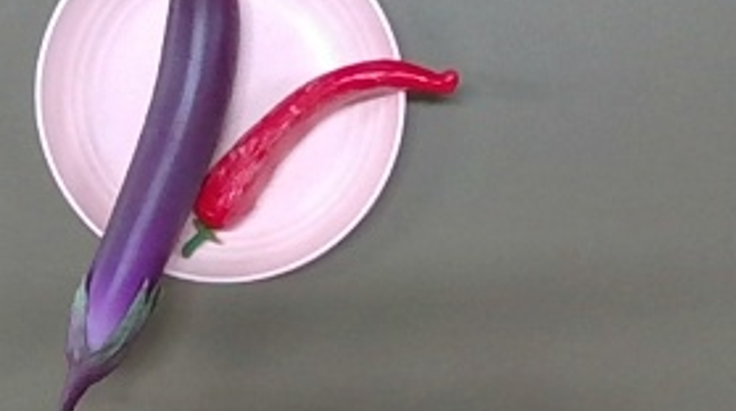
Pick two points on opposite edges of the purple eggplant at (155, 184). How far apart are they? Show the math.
Real span ~ 3.7 cm
Edges: (124, 175), (194, 197)
Span in the image = sqrt((194 - 124)**2 + (197 - 175)**2) = 73 px
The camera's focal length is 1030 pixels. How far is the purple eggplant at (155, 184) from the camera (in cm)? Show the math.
Depth = focal length * real span / span in the image = 1030 * 3.7 / 73 = 52.2 cm
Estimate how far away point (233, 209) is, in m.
0.547
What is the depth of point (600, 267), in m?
0.575
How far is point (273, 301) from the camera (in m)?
0.580
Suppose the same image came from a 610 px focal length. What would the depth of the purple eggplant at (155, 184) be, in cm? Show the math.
Depth = focal length * real span / span in the image = 610 * 3.7 / 73 = 30.9 cm
